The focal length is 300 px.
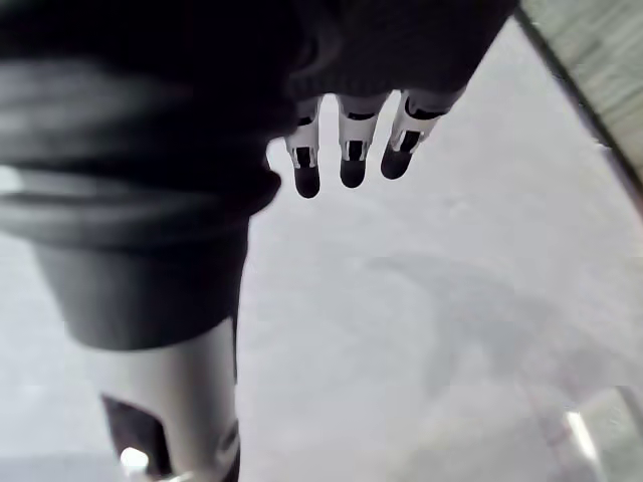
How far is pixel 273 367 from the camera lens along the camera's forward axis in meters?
0.223

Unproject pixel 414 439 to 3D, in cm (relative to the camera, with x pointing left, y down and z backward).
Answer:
(-8.1, 14.8, -24.2)

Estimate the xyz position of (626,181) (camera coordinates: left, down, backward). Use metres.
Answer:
(-0.541, -0.122, -0.518)

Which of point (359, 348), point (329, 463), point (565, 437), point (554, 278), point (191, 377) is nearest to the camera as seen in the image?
point (191, 377)

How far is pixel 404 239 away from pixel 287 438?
0.208 metres

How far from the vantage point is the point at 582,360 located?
34.1 centimetres

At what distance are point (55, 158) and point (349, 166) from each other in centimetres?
13.7

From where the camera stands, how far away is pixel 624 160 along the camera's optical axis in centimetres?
51.5

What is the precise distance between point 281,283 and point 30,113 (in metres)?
0.213

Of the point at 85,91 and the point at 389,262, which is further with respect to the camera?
the point at 389,262

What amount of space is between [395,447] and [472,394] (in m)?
0.093

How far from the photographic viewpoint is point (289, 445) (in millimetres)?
209

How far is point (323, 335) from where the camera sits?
24.5 cm

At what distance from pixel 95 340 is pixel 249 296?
0.181 m

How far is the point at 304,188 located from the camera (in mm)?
154

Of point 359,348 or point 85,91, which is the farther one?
point 359,348

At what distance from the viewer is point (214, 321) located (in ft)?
0.206

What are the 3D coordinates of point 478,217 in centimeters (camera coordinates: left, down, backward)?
(-20.1, -4.2, -36.9)

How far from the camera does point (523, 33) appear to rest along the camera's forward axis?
0.627m

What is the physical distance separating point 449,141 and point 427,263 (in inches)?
7.65

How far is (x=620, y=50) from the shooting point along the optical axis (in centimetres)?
49.4

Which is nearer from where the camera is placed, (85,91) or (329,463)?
(85,91)

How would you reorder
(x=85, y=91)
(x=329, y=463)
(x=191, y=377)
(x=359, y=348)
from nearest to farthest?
(x=85, y=91), (x=191, y=377), (x=329, y=463), (x=359, y=348)
